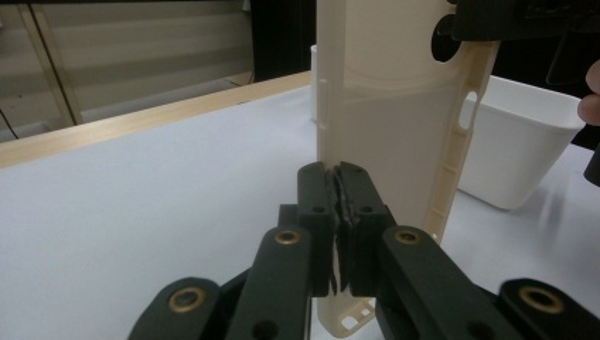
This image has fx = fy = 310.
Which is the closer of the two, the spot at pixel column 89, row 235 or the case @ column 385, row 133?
case @ column 385, row 133

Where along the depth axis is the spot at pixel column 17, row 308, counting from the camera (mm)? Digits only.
184

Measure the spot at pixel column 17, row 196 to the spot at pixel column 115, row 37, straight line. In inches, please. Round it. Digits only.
49

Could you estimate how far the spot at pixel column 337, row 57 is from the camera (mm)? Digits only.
87

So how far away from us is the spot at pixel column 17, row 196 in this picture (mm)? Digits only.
258

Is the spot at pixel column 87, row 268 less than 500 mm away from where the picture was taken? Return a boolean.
true

